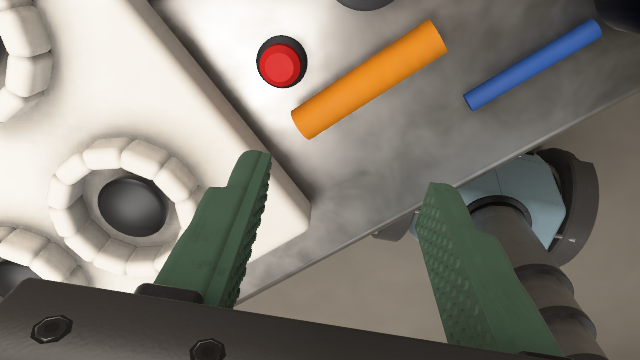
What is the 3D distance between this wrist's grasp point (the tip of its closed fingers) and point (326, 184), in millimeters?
345

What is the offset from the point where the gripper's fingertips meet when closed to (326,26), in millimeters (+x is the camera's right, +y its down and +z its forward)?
(-3, -155, 263)

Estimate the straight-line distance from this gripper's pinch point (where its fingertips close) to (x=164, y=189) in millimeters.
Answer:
297

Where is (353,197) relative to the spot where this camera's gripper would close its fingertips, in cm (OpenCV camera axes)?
(3.1, 1.7, 35.1)

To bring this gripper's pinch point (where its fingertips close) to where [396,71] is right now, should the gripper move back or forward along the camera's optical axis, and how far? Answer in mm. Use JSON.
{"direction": "forward", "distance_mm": 245}

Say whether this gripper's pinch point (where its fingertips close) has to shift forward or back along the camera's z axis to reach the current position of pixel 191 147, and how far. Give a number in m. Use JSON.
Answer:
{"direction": "forward", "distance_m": 0.269}

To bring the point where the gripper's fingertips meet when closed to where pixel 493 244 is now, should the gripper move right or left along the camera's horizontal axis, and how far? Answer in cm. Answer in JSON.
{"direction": "right", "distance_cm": 3.9}

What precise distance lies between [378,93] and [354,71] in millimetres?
32

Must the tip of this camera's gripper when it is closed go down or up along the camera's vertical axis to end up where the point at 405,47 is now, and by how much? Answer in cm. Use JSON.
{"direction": "up", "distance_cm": 12.7}

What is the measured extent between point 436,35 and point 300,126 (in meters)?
0.154

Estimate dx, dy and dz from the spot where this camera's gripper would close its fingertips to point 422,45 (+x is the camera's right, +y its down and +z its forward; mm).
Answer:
(85, -127, 233)

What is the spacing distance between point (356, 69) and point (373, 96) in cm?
3.1

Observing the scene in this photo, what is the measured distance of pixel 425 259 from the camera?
13.7 cm

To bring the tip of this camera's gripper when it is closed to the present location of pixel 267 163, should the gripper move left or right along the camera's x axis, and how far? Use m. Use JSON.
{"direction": "left", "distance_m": 0.027}

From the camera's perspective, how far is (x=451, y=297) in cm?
11.2

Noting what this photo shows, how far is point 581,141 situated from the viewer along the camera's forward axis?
1.353 m

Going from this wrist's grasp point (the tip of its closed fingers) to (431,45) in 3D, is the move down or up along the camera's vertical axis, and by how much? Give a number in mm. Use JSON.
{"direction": "up", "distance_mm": 127}

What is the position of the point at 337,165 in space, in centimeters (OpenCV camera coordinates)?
(2.0, -1.7, 48.5)

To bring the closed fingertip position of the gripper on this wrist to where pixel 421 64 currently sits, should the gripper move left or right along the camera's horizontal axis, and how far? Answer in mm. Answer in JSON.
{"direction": "right", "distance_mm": 86}

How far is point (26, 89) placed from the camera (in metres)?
0.365
